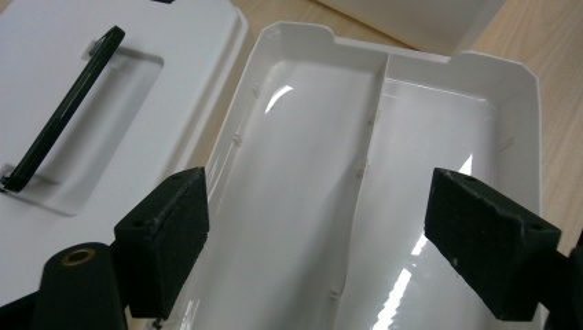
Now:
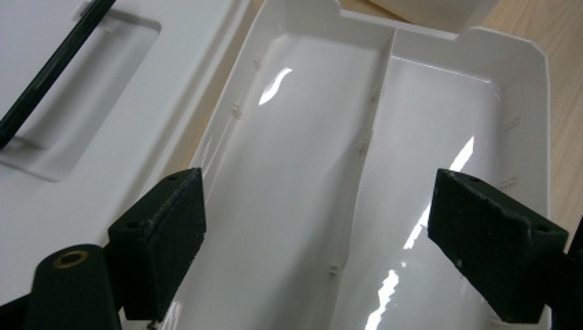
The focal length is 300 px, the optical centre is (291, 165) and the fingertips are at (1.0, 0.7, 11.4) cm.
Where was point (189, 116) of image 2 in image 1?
[192, 146]
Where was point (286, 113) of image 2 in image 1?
[286, 138]
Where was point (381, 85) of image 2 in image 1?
[377, 109]
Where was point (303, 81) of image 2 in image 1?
[301, 106]
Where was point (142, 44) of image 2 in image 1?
[146, 78]
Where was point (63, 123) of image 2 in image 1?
[76, 157]
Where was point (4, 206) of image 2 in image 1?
[25, 241]
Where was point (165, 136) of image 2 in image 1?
[171, 167]
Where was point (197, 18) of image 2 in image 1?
[197, 51]
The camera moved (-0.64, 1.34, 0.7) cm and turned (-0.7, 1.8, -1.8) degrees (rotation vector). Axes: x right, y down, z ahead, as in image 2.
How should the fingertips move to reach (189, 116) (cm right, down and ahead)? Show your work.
Match in image 1: (192, 146)
Lens distortion: small
Without the rotation = (192, 146) rotated by (0.7, -1.8, 1.8) degrees = (182, 139)
Shift in y = 139 - 116 = 23 px
Pixels from centre = 139 - 165 = -26 px
Depth = (focal length · move down - pixels from centre · move ahead) / shift = (300 · 1.34 - (-26) · 0.7) / 23 = (402 - (-18.2)) / 23 = 420.2 / 23 = 18.3 cm
Right of the camera = (x - centre x) · depth / focal length = (189 - 291) · 18.3 / 300 = -6.2 cm
Down from the camera = (y - centre y) · depth / focal length = (116 - 165) · 18.3 / 300 = -3.0 cm
Offset = (right, down, depth) - fingertips = (-6.2, -3.0, 18.3) - (1.0, 0.7, 11.4) = (-7.2, -3.7, 6.9) cm
Between the fingers? no
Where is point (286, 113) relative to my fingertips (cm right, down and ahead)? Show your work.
Match in image 1: (286, 138)
Lens distortion: small
Without the rotation = (286, 138) rotated by (0.7, -1.8, 1.8) degrees = (277, 134)
Shift in y = 134 - 113 = 21 px
Pixels from centre = 134 - 165 = -31 px
Depth = (focal length · move down - pixels from centre · move ahead) / shift = (300 · 1.34 - (-31) · 0.7) / 21 = (402 - (-21.7)) / 21 = 423.7 / 21 = 20.2 cm
Right of the camera = (x - centre x) · depth / focal length = (286 - 291) · 20.2 / 300 = -0.3 cm
Down from the camera = (y - centre y) · depth / focal length = (113 - 165) · 20.2 / 300 = -3.5 cm
Offset = (right, down, depth) - fingertips = (-0.3, -3.5, 20.2) - (1.0, 0.7, 11.4) = (-1.3, -4.2, 8.8) cm
Between the fingers? no
